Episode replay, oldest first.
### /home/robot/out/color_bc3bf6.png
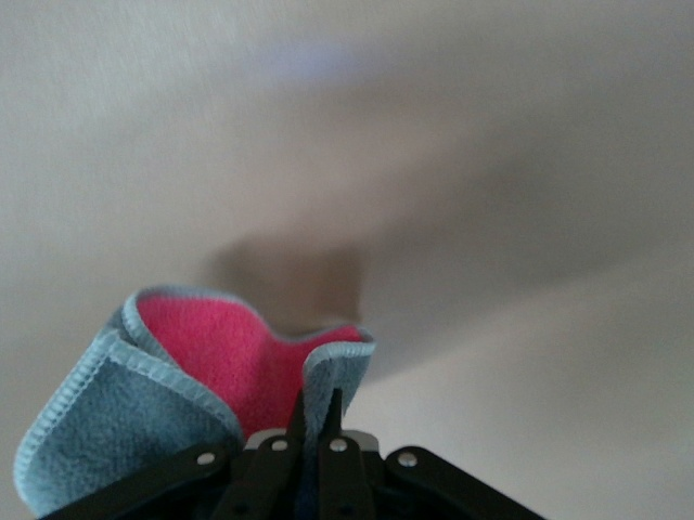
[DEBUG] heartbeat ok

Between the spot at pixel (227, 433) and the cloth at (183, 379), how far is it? Approximately 0.022 metres.
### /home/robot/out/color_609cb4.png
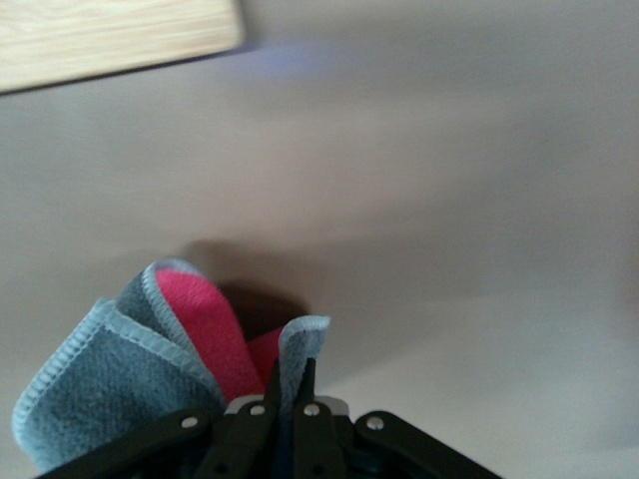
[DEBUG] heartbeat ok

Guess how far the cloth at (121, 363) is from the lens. Approximately 0.126 metres.
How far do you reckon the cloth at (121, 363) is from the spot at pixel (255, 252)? Approximately 0.084 metres.
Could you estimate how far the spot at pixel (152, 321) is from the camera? Approximately 0.145 metres.
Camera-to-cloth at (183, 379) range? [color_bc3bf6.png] Approximately 0.127 metres.
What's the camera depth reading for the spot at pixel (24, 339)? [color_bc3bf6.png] Approximately 0.224 metres.
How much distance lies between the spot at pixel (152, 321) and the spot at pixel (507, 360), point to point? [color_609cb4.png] Approximately 0.214 metres.
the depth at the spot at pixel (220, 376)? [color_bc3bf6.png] Approximately 0.156 metres.
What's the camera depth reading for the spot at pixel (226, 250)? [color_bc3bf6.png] Approximately 0.213 metres.
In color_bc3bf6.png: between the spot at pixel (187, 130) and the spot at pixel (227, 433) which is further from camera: The spot at pixel (187, 130).
